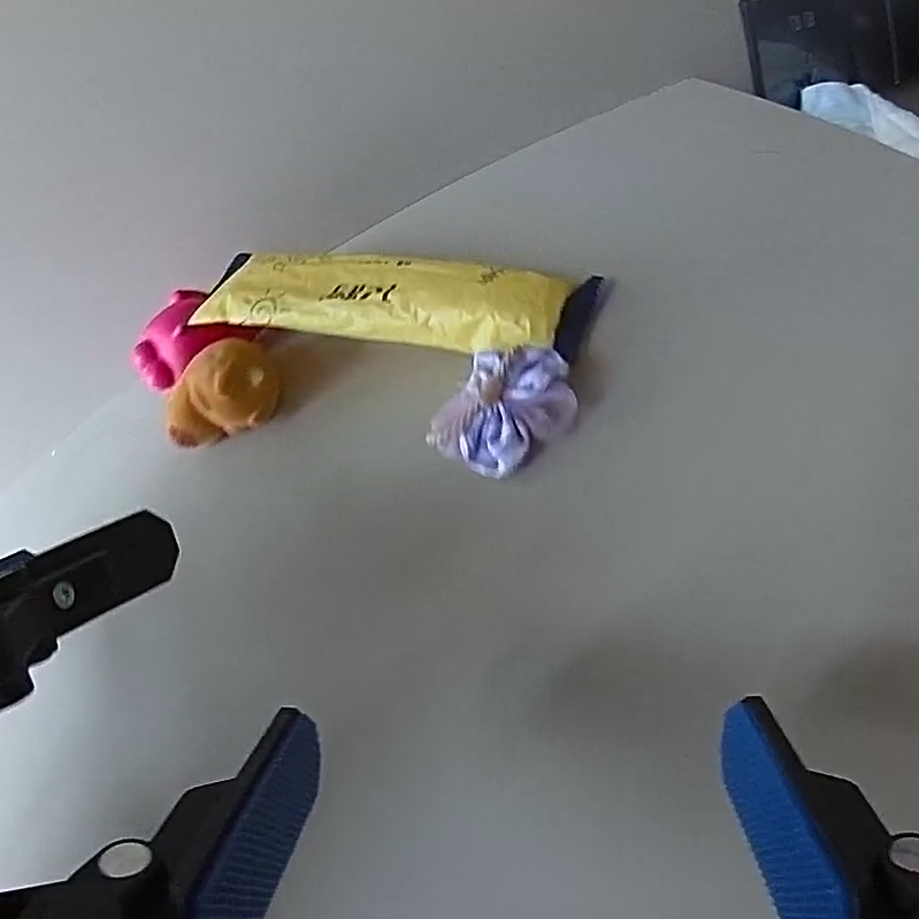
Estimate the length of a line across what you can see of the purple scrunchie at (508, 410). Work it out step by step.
Real size ≈ 4.2 cm
Edge pixels: (472, 470), (550, 347)
Apparent size = √((550 - 472)² + (470 - 347)²) = 146 px
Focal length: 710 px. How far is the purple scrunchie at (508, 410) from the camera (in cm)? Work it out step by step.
Depth = focal length · real size / apparent size = 710 · 4.2 / 146 = 20.4 cm
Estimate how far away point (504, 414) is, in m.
0.19
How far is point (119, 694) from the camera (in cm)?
19.8
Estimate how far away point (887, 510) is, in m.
0.15
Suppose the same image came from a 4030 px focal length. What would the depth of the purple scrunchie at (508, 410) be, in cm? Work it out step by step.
Depth = focal length · real size / apparent size = 4030 · 4.2 / 146 = 115.9 cm
